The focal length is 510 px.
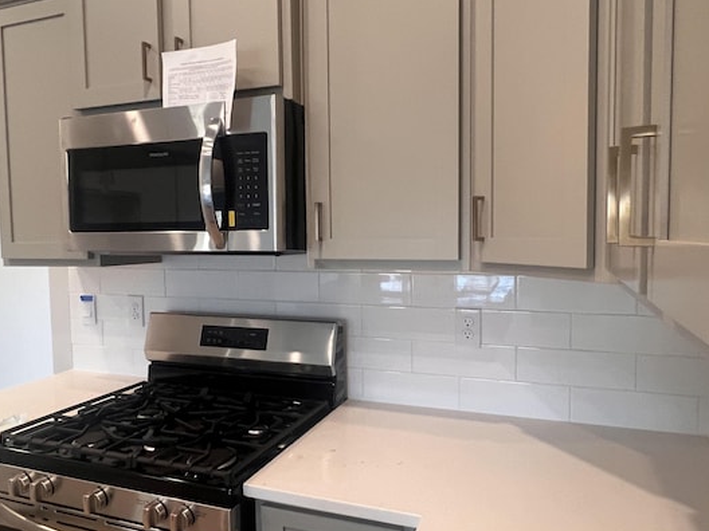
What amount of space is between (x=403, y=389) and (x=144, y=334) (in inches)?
41.7

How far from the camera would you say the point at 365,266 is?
55.5 inches

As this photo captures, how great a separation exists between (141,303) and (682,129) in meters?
1.94

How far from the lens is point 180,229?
1.44 meters

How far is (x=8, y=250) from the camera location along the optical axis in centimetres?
186

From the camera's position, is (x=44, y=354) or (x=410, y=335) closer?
(x=410, y=335)

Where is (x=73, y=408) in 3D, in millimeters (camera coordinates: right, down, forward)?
(-876, 446, 1625)

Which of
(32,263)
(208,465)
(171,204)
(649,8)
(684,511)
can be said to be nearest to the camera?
(649,8)

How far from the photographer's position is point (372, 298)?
1.68 meters

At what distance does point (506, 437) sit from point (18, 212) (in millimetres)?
1776

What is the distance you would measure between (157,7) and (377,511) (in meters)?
1.45

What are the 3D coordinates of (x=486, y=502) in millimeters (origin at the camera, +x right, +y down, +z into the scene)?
(277, 495, 1066)

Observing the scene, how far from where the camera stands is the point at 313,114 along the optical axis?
4.59 feet

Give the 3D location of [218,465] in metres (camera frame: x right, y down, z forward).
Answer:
(-0.32, 0.47, 1.20)

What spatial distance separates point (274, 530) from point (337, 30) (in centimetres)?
124

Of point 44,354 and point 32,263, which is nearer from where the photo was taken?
point 32,263

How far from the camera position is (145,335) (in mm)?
2017

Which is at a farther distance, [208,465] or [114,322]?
[114,322]

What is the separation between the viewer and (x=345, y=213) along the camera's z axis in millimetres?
1390

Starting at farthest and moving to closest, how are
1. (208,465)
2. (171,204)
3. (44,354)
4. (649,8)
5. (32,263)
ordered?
(44,354), (32,263), (171,204), (208,465), (649,8)

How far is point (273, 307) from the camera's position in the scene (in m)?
1.81

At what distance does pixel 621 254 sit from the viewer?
2.73 feet

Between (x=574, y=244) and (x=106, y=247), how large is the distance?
1286 millimetres
